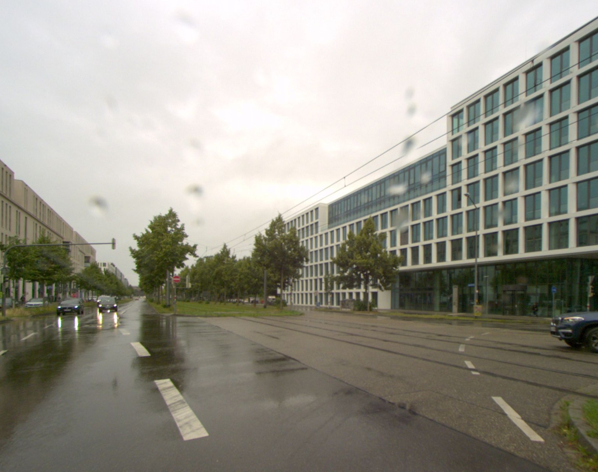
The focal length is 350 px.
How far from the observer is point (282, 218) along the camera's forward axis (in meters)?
40.1

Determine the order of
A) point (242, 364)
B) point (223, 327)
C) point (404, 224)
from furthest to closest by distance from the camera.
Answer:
point (404, 224) > point (223, 327) > point (242, 364)

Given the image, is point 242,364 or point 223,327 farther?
point 223,327

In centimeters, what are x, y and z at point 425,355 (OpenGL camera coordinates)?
(343, -318, -885)

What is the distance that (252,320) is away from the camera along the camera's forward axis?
72.6 ft

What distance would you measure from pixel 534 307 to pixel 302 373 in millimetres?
39253

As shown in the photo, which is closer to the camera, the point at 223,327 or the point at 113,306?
the point at 223,327

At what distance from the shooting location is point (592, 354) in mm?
9083

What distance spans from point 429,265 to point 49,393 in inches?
1971

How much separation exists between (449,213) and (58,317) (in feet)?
151

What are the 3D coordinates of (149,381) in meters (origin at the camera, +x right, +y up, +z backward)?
(-2.80, -2.77, -6.59)

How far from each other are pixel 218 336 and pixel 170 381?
7142mm

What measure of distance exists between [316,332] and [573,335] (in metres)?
8.97

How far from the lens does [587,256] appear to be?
111 feet

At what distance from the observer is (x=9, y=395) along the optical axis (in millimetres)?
5928

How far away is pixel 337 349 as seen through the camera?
398 inches

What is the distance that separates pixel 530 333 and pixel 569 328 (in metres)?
7.15

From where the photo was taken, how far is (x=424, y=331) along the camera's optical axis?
1579cm

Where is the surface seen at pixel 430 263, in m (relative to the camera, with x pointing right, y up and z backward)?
(19.25, -4.03, -49.94)

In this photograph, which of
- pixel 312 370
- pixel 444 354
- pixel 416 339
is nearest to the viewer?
pixel 312 370

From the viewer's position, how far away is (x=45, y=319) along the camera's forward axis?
34.6 metres

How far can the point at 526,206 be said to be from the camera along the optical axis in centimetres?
3796

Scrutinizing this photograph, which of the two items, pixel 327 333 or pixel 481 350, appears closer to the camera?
pixel 481 350
